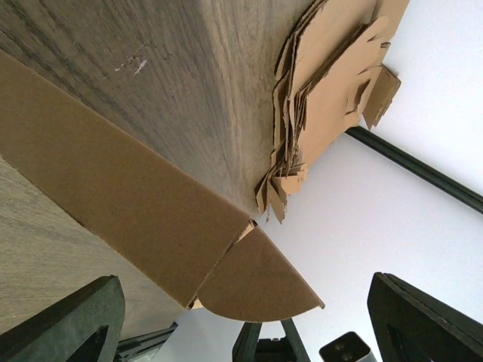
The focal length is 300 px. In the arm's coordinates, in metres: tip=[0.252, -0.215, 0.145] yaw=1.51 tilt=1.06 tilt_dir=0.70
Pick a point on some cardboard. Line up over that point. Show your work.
Cardboard: pixel (173, 228)
Where the gripper would land: (5, 89)
Offset right in the image ~ 0.000 m
Offset up in the image ~ 0.015 m, after correcting for the viewing angle (in raw pixels, the point is below the landing spot)
Image right, in the arm's axes = (cos(yaw), sin(yaw)) = (cos(1.51), sin(1.51)) = (0.061, 0.998)
Image up, in the arm's axes = (-sin(yaw), cos(yaw)) = (-0.998, 0.061)
Move = offset right * image right + offset up * image up = 0.000 * (0.061, 0.998) + 0.015 * (-0.998, 0.061) = (-0.015, 0.001) m
Target = tip + move = (0.252, -0.215) + (-0.015, 0.001) = (0.237, -0.214) m
Distance to move = sqrt((-0.015)**2 + 0.001**2) = 0.015 m
Lined up before moving (within 0.02 m)? 0.015 < 0.02, so yes
